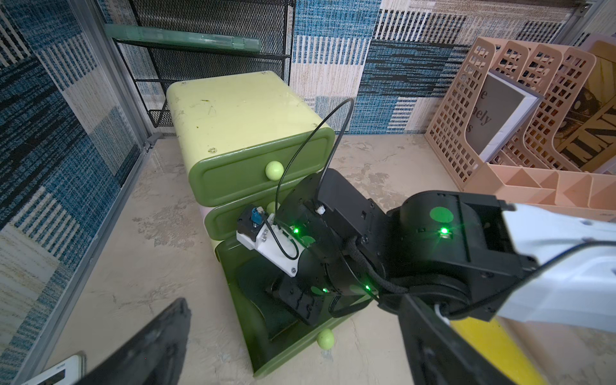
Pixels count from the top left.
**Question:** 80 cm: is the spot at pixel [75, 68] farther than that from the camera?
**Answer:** no

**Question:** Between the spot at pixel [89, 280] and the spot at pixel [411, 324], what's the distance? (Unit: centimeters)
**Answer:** 48.9 cm

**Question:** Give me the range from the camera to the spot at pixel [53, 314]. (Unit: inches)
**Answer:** 13.0 in

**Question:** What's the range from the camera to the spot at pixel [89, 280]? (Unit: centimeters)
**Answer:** 36.0 cm

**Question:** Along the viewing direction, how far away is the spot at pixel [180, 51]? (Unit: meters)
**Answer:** 0.530 m

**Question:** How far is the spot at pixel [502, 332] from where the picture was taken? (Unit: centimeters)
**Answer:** 33.3 cm

